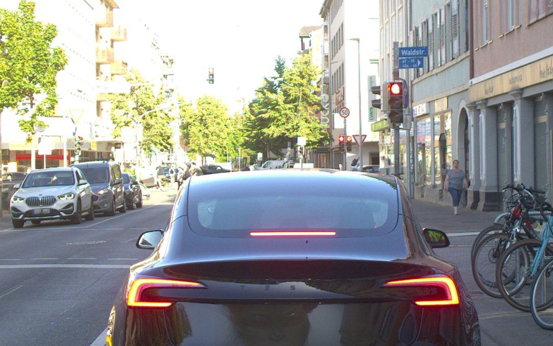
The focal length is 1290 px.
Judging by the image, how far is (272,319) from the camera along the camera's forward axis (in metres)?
5.71

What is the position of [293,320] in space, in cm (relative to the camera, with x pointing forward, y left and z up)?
(574, -8, -65)

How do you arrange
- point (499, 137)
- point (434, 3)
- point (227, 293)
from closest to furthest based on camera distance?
1. point (227, 293)
2. point (499, 137)
3. point (434, 3)

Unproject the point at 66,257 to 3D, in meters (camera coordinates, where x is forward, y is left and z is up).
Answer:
(20.66, 3.37, -1.35)

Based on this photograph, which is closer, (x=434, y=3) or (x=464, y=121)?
(x=464, y=121)

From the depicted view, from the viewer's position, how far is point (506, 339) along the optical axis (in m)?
10.8

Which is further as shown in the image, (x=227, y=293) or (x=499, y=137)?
(x=499, y=137)

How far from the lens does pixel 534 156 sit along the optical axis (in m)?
32.2

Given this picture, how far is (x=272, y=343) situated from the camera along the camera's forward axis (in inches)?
225

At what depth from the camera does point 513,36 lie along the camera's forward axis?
114ft

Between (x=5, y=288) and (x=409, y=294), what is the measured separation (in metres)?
10.8

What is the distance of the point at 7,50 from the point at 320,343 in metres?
39.7

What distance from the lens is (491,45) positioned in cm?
3882

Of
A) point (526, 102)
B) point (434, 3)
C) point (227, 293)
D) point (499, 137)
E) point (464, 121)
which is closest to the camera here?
point (227, 293)

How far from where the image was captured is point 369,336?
225 inches

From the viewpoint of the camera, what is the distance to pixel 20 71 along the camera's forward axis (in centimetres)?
4535

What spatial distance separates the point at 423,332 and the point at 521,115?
30207mm

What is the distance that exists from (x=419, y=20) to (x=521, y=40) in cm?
2308

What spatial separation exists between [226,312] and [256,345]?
0.22 metres

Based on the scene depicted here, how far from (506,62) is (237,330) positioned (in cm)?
3124

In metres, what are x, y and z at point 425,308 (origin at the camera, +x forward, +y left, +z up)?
(5.70, -0.66, -0.60)

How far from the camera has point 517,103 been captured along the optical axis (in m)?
35.0
